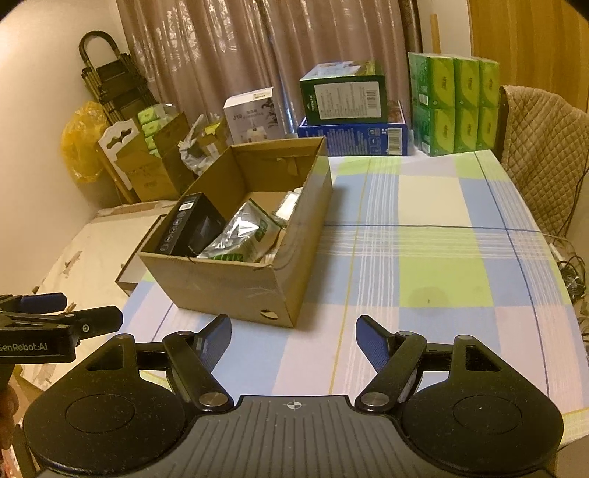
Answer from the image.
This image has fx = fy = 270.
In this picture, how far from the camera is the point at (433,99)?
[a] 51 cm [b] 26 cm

a

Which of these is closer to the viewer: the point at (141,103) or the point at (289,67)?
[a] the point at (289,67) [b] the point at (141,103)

a

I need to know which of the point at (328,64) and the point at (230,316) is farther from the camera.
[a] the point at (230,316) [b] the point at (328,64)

b

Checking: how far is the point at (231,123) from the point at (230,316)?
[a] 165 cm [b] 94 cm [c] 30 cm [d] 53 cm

d

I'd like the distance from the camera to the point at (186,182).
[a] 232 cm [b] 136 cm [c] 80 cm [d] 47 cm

b

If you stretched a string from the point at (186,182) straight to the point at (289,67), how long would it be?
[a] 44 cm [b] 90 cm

b

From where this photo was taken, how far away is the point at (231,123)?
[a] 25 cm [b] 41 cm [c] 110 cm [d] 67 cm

d

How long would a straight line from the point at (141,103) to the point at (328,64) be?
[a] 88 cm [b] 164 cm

b

